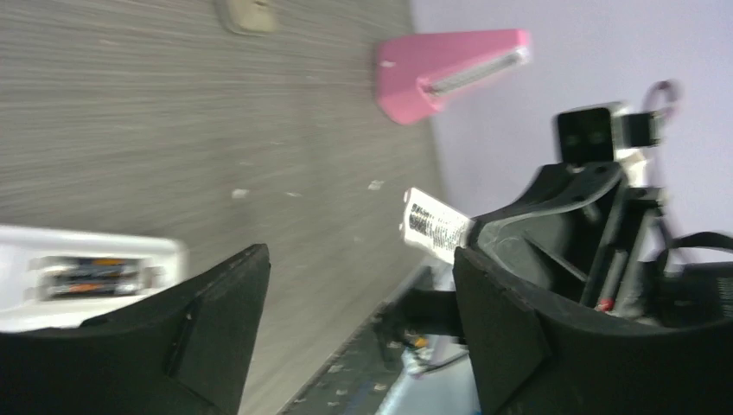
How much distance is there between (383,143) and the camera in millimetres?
544

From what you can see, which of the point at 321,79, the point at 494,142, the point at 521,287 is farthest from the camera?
the point at 494,142

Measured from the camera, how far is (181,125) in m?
0.267

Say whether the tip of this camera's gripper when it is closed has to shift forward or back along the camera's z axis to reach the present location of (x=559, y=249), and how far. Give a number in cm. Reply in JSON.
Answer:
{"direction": "forward", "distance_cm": 5.6}

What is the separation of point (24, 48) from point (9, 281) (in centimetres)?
12.1

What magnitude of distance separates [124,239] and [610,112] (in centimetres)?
31.1

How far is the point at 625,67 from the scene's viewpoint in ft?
1.957

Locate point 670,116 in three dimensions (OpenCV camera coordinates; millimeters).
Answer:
(487, -148, 591)

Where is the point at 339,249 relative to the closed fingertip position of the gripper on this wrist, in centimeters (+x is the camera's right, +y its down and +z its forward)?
(-2.8, 2.8, 27.4)

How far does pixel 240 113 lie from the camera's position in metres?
0.316

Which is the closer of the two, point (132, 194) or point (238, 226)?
point (132, 194)

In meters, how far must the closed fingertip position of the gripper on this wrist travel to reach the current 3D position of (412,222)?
0.026

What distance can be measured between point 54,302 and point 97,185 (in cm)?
7.0

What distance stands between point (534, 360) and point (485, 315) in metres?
0.031

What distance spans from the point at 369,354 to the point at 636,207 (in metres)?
0.333

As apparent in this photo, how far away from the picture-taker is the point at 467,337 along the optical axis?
0.426ft

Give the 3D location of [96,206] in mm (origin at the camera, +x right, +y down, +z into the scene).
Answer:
(-157, -1, 215)

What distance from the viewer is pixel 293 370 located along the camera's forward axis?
0.341 meters

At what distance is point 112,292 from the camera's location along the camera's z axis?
0.201m

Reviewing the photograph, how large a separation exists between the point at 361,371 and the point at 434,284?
0.803 feet

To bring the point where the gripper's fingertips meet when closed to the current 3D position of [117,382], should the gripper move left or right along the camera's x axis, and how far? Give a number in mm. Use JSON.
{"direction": "left", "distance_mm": 37}

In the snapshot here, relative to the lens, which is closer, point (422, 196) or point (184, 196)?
point (422, 196)

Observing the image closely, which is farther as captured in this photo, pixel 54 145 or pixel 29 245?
pixel 54 145

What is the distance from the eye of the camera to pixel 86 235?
0.196 m

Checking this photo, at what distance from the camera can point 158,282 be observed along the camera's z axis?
0.729 feet

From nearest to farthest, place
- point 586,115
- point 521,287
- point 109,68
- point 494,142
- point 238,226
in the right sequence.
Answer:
point 521,287 → point 109,68 → point 586,115 → point 238,226 → point 494,142

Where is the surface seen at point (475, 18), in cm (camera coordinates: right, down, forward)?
(19.8, -34.3, 67.0)
